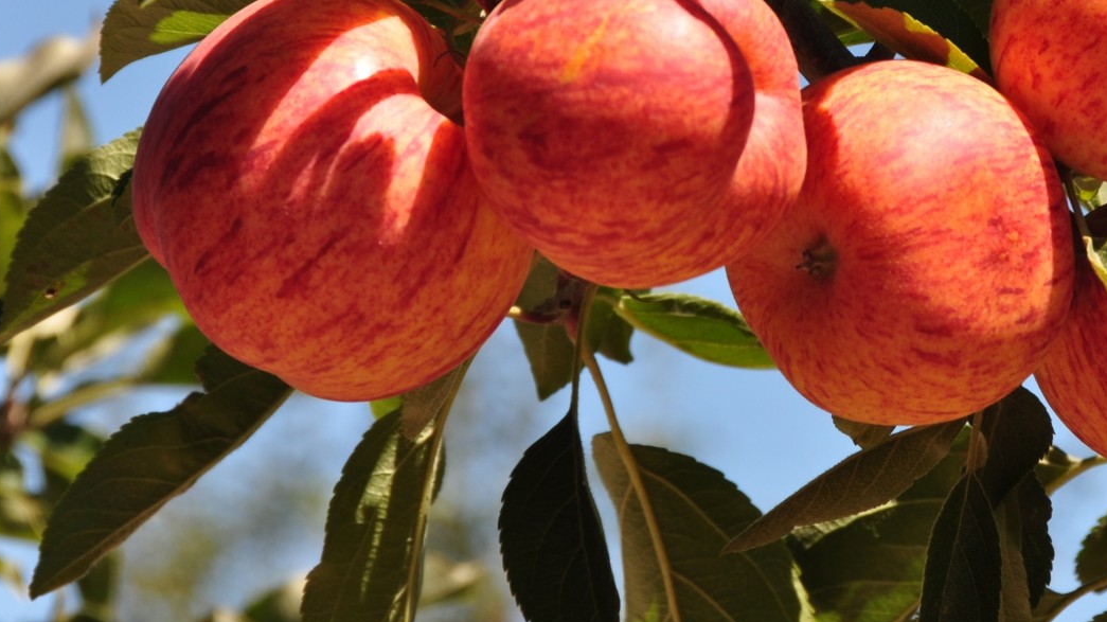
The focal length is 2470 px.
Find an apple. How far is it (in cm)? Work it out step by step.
Pixel: (327, 196)
Opposite edges: (237, 13), (416, 384)
Size in the image = √((416 − 237)² + (384 − 13)²) = 412 px
True size ≈ 7.0 cm
Distance from the camera = focal length × true size / size in the image = 2470 × 7.0 / 412 = 42.0 cm
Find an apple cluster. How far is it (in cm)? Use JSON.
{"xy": [759, 174], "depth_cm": 40.9}
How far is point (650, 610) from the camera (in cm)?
56.3
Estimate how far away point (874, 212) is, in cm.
42.6
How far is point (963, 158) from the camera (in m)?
0.426
